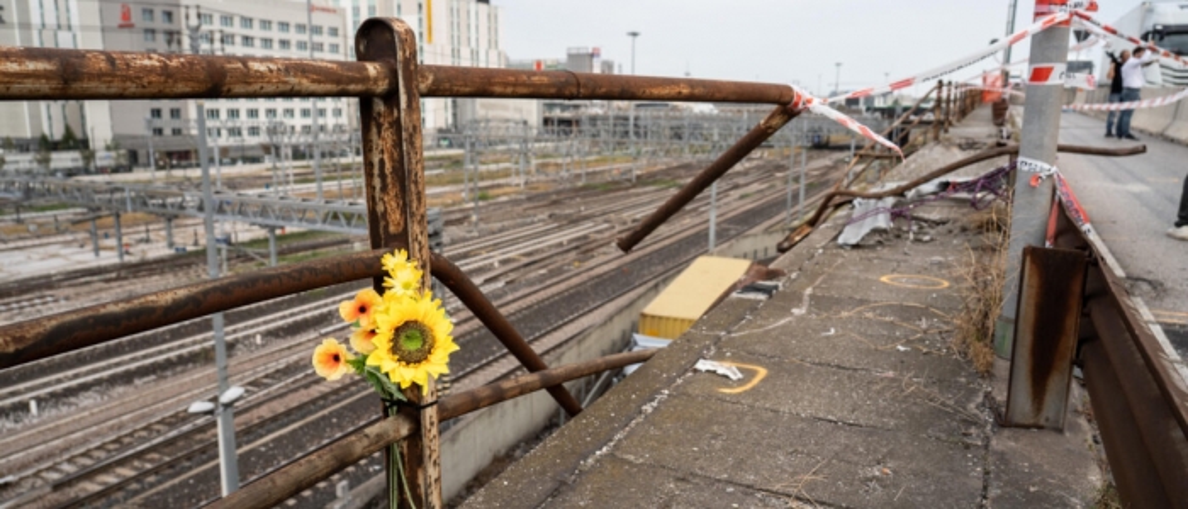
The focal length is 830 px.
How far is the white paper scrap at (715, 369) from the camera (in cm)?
400.0
